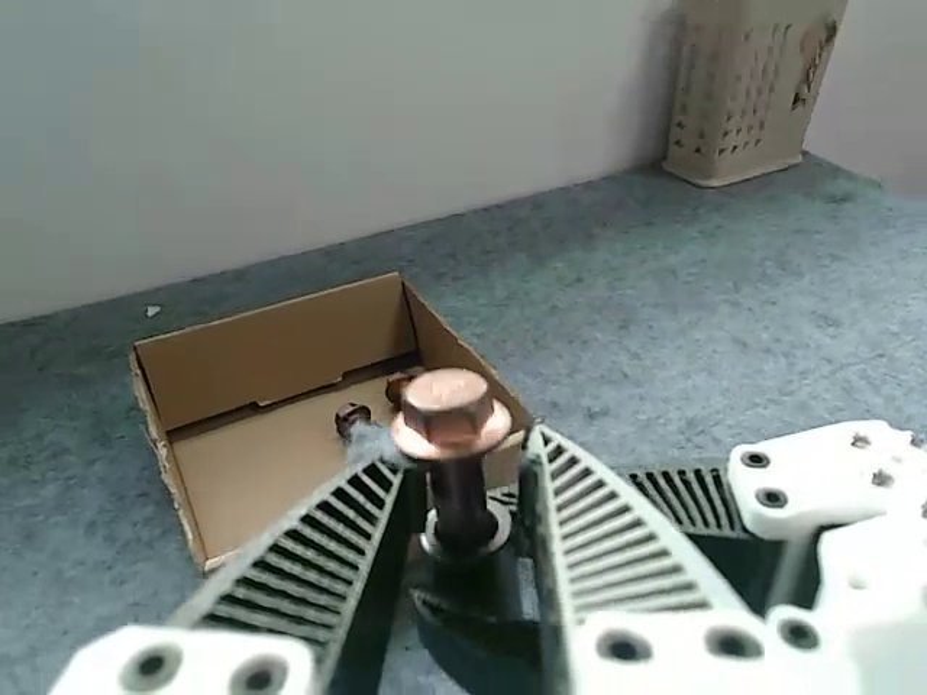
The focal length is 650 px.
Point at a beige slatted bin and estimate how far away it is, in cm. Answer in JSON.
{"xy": [746, 89], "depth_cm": 58.4}
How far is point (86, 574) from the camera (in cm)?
28.6
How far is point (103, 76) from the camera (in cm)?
39.8
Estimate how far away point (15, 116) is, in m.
0.386
